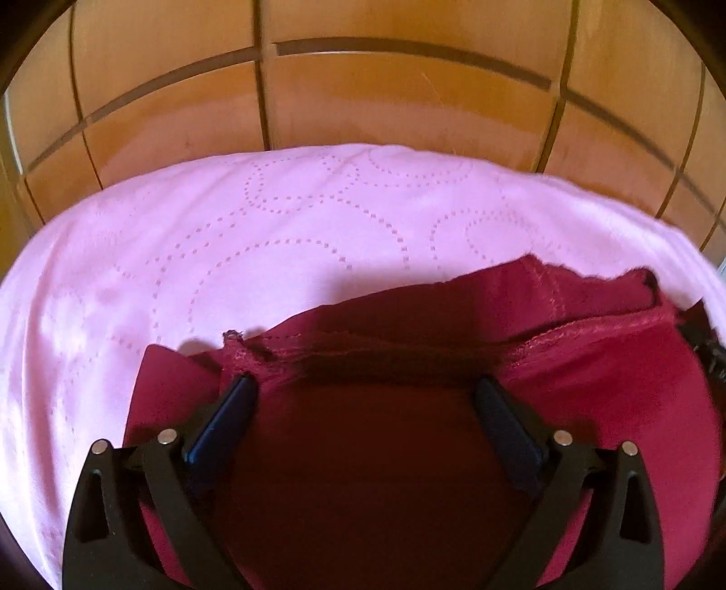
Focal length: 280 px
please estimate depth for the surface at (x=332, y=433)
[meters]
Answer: 0.101 m, roughly.
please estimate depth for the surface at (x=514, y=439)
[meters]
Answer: 0.074 m, roughly.
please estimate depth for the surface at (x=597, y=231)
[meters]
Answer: 0.206 m, roughly.
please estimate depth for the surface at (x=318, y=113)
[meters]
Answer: 0.284 m, roughly.
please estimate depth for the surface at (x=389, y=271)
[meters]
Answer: 0.156 m, roughly.
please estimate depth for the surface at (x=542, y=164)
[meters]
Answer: 0.308 m, roughly.
